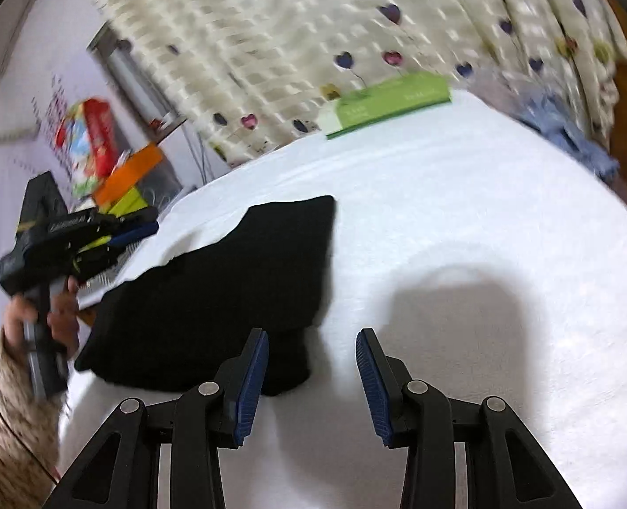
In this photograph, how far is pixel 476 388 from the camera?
10.4 centimetres

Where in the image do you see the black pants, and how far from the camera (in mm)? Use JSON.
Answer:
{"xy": [224, 289], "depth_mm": 237}

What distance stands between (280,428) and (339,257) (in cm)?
13.8

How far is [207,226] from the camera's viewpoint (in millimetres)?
422

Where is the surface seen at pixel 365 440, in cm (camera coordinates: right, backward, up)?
(2.7, -11.1, -9.3)

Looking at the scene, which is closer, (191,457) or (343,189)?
(191,457)

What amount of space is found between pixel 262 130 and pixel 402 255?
2.187 feet

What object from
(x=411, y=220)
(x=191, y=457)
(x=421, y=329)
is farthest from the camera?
(x=411, y=220)

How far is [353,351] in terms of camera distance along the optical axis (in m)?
0.15

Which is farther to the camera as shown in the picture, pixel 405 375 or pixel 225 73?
pixel 225 73

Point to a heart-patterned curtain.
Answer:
(312, 25)

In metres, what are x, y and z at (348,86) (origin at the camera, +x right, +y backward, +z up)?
(0.089, -0.581, 0.420)

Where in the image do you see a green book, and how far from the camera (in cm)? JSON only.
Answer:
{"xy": [391, 100], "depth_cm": 39.0}

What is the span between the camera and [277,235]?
268 millimetres

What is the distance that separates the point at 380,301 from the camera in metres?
0.17

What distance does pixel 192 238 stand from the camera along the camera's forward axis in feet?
1.37

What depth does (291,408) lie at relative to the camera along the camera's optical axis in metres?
0.14

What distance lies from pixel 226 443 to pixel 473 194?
23.6 cm

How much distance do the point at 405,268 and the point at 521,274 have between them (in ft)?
0.27

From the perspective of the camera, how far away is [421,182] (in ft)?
0.80

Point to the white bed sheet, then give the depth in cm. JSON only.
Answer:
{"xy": [488, 237], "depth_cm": 16.3}
